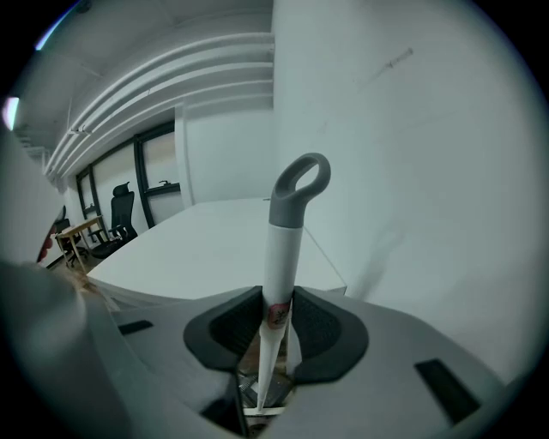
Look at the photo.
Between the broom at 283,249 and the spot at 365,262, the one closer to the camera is the broom at 283,249.
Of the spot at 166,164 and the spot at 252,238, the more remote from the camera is the spot at 166,164.
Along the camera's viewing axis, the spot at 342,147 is 6.0 inches out.
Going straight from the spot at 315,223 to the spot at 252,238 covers 6.2 inches.
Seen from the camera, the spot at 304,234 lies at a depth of 13.1 inches.
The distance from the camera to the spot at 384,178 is 3.8 inches.
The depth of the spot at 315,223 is 11.3 inches.
